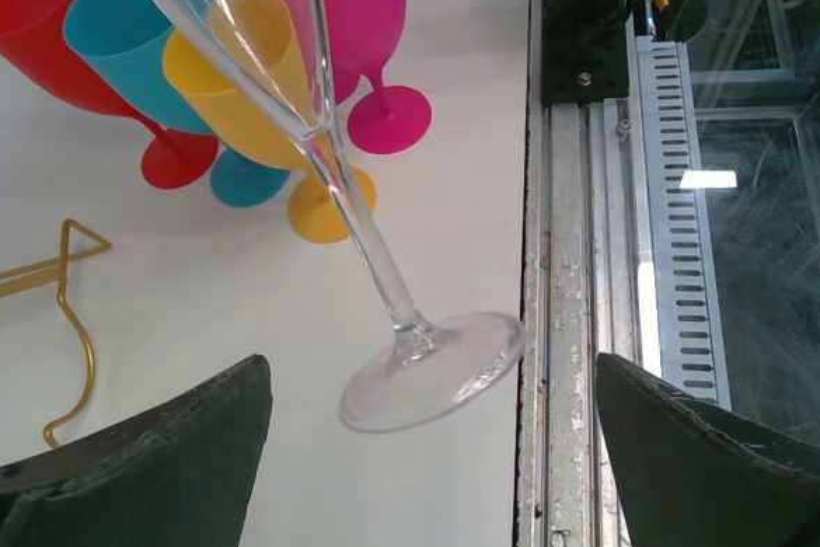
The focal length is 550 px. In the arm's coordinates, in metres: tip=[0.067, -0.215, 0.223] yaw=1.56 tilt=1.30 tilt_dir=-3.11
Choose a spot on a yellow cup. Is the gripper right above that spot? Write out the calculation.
Yellow cup: pixel (272, 56)
Where the gripper would land: (488, 467)
Gap right in the picture ≈ -0.035 m
Gap up in the picture ≈ 0.073 m
Picture right, in the arm's axes = (cos(yaw), sin(yaw)) = (cos(1.56), sin(1.56)) = (0.011, 1.000)
Picture up, in the arm's axes = (-sin(yaw), cos(yaw)) = (-1.000, 0.011)
Move = gap right × picture right + gap up × picture up = -0.035 × (0.011, 1.000) + 0.073 × (-1.000, 0.011) = (-0.073, -0.034) m
Target = tip + move = (0.067, -0.215) + (-0.073, -0.034) = (-0.006, -0.249) m
Distance to move = √((-0.073)² + (-0.034)²) = 0.081 m
Lined up (within 0.02 m)? 0.081 ≥ 0.02, so no
